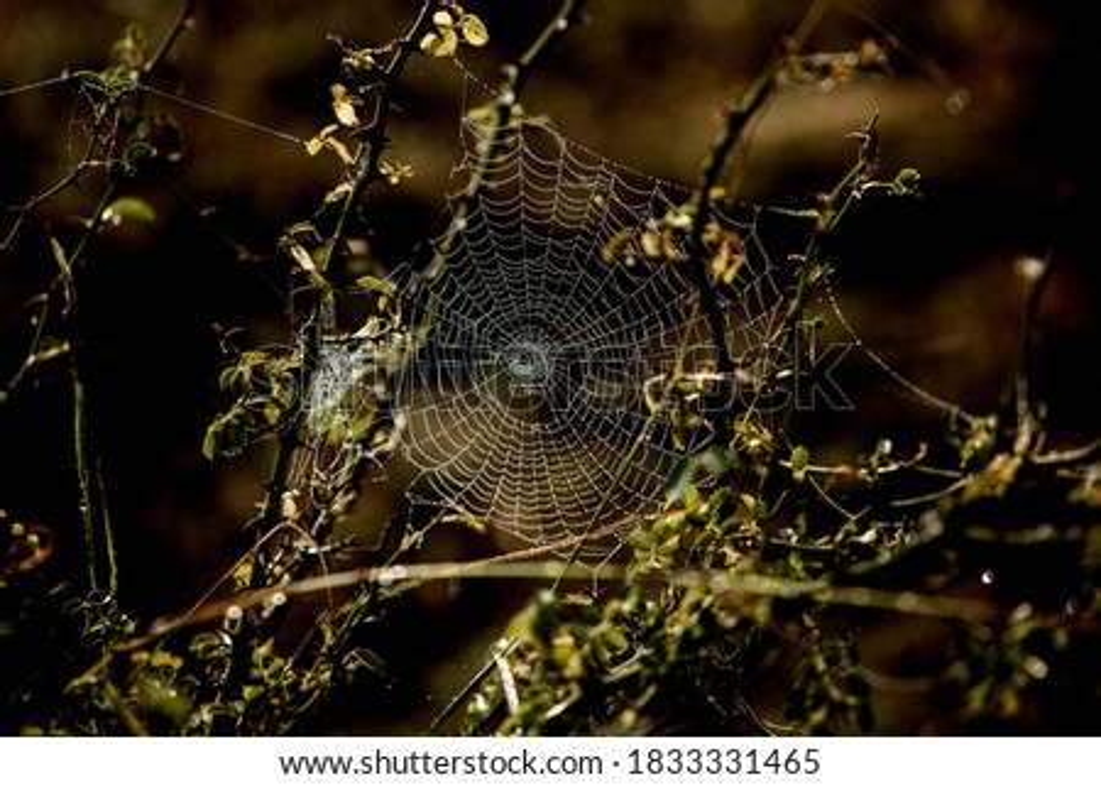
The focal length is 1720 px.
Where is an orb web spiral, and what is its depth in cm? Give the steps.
Position in the image: (561, 344)
Opposite edges: (517, 535), (600, 157)
Size in pixels = √((600 − 517)² + (535 − 157)²) = 387 px
Physical size ≈ 22.0 cm
Distance = focal length × physical size ÷ size in pixels = 1720 × 22.0 ÷ 387 = 97.8 cm
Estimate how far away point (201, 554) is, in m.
1.03
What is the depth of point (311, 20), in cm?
108.7
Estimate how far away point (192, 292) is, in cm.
104.6
